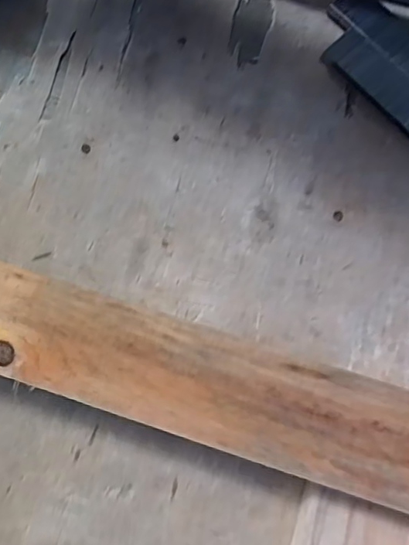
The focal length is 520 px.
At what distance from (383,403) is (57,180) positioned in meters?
0.237

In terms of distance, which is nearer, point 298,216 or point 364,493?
point 364,493

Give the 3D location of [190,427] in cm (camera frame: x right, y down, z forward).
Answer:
(-1.0, 8.4, 31.0)

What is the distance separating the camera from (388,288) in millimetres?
367

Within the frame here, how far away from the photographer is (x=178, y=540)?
332 millimetres

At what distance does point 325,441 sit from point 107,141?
0.225 m

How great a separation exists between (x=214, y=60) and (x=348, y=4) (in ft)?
0.337

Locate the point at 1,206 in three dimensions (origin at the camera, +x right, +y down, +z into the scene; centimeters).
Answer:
(-13.7, -4.5, 33.4)

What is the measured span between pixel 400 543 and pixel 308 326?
0.121 m

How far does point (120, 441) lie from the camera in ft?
1.091

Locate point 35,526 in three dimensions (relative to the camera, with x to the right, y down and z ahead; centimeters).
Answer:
(-10.1, 14.6, 31.9)

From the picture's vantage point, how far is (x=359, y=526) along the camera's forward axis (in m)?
0.329

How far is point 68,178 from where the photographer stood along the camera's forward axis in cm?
34.1

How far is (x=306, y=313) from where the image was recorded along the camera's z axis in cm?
35.3

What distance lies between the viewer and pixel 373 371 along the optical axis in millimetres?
353

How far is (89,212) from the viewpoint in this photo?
341 millimetres

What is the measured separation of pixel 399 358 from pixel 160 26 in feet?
0.899

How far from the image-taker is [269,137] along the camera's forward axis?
0.366 m

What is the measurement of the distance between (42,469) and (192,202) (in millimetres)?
190

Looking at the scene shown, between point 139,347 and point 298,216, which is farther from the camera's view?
point 298,216
